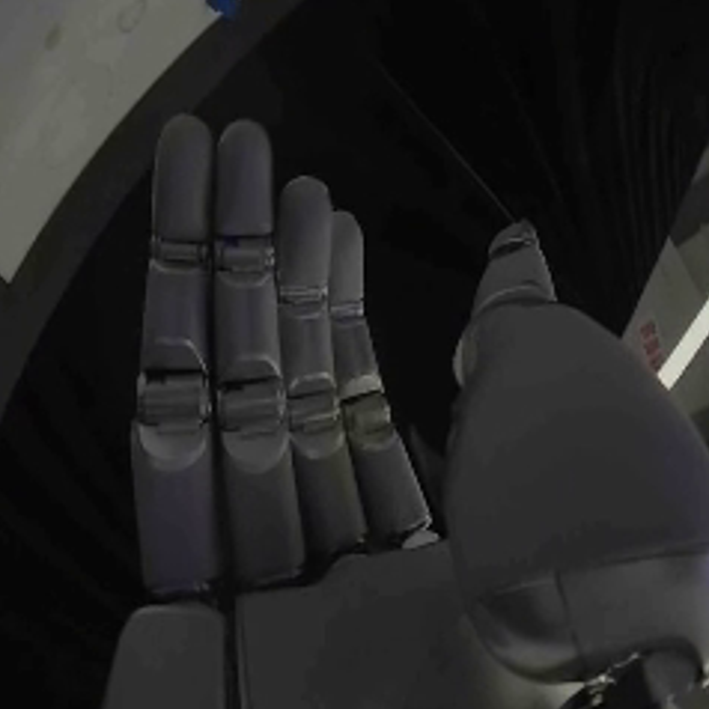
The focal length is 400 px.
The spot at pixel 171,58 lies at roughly 11.3 inches from the camera.
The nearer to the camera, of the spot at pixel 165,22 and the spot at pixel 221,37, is the spot at pixel 165,22.
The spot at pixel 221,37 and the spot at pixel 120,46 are 6.8 inches apart.
